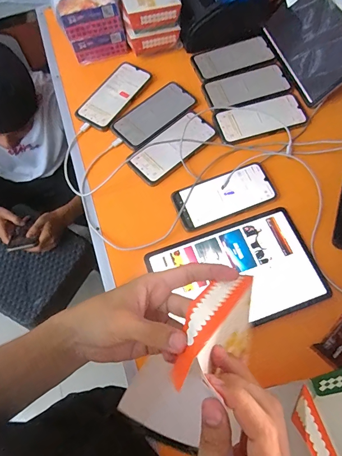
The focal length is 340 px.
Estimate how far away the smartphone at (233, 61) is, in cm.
71.3
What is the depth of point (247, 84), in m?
0.676
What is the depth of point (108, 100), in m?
0.678
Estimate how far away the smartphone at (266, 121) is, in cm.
64.3
